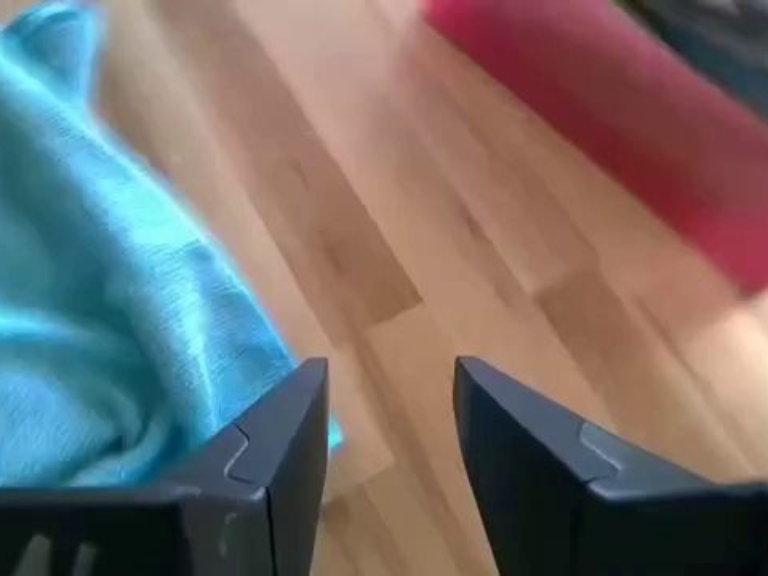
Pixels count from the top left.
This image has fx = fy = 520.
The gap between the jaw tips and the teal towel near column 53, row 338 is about 137 mm.
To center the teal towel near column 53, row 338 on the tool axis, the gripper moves 115 mm to the left and 26 mm down.
